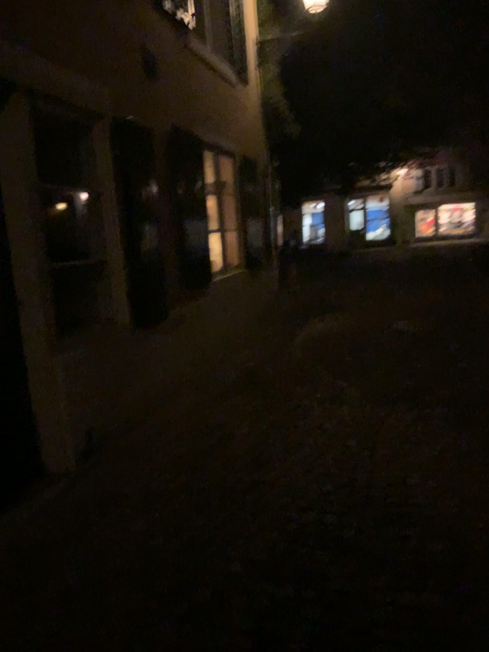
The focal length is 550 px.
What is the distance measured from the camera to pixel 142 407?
418 centimetres

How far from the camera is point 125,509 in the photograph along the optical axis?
2947 mm

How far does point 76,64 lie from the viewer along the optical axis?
11.4 ft

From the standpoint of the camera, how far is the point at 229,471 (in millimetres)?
3342

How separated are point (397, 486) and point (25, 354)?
225 centimetres

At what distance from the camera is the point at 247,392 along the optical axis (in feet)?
15.0

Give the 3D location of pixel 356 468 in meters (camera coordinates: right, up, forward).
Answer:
(0.68, -0.90, 3.29)

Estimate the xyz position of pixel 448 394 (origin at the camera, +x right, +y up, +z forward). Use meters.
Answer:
(1.56, -0.58, 4.16)

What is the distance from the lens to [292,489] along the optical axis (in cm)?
311

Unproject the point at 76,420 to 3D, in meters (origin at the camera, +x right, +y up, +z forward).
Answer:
(-1.04, -0.63, 3.39)

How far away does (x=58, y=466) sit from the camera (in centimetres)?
328

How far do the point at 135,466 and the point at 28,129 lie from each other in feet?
6.82

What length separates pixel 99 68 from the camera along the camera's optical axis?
371 centimetres

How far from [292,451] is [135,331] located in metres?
1.48

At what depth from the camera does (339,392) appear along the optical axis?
443cm
